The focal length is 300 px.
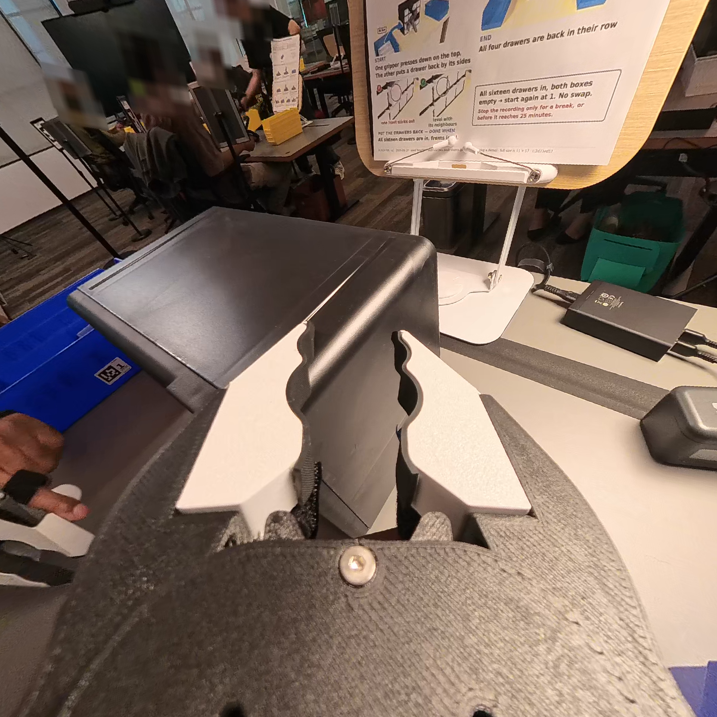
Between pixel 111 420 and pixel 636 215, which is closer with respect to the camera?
pixel 111 420

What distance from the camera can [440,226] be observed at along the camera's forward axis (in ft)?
6.383

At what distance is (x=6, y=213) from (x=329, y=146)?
596.4 centimetres

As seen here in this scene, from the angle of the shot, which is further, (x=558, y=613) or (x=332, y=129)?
(x=332, y=129)

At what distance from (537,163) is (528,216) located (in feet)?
6.919

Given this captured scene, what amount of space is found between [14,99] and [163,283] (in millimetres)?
7777

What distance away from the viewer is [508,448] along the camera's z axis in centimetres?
7.7

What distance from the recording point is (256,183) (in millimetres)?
2199

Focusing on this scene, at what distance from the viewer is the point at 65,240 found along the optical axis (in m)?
4.201

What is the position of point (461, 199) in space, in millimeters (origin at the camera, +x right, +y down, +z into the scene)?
(638, -991, 1872)

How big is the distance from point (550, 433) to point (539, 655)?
1.026 ft

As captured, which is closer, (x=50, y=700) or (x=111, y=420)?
(x=50, y=700)

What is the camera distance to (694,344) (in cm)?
32.2

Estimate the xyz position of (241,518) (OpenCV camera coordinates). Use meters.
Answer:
(-0.024, 0.033, 0.062)

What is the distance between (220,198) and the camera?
2.163 m

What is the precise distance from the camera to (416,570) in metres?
0.050

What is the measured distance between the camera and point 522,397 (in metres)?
0.333

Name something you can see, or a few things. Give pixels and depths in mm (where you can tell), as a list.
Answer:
- white stand (485, 302): 432 mm
- blue bin (46, 360)
- black cabinet (232, 291): 197 mm
- black power brick (628, 318): 336 mm
